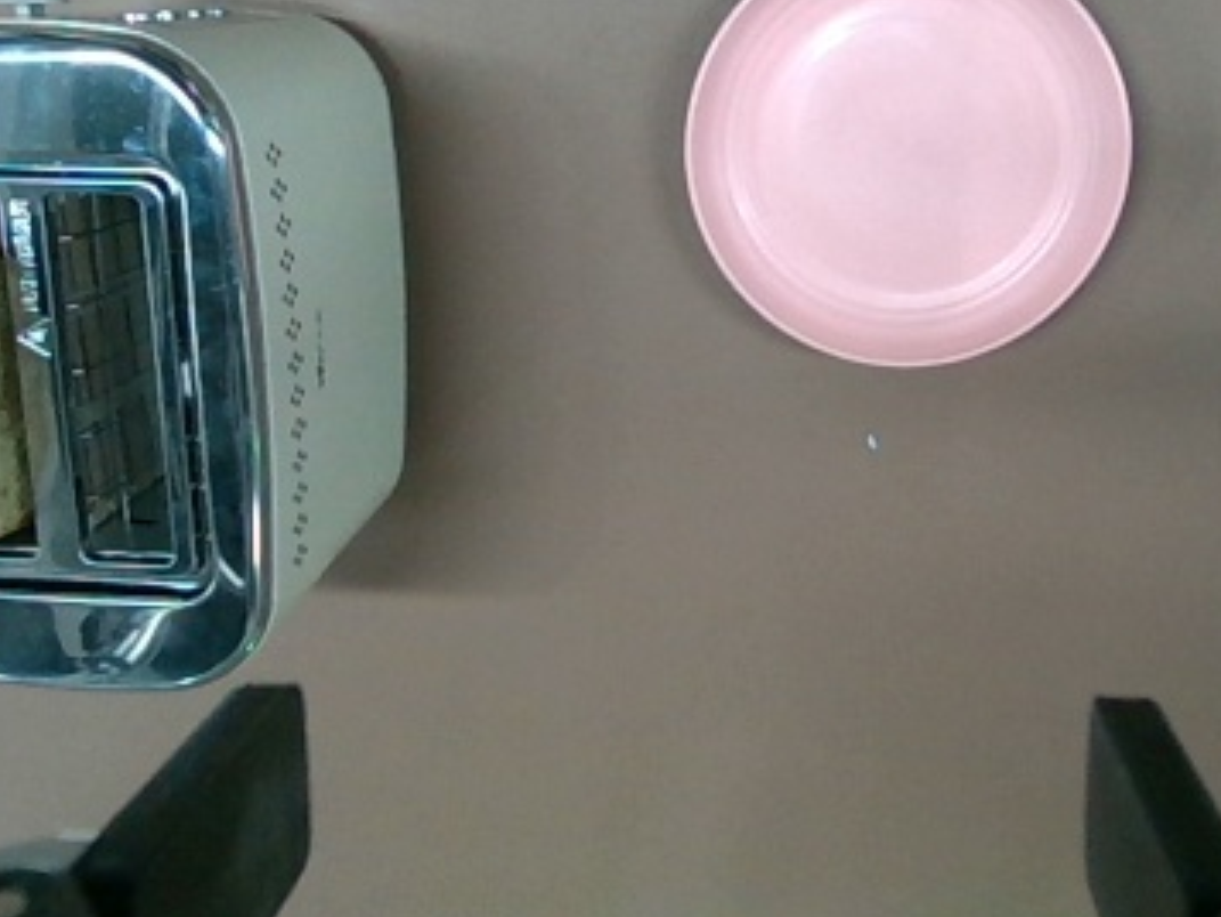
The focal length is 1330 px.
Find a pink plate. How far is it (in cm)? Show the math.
Position in the image: (904, 148)
Edge pixels: (685, 147), (1133, 147)
Size in pixels = 1133 - 685 = 448 px
Real size: about 20.3 cm
Depth = focal length * real size / size in pixels = 1330 * 20.3 / 448 = 60.3 cm
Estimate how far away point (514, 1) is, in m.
0.61
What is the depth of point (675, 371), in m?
0.64
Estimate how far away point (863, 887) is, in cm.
69.9
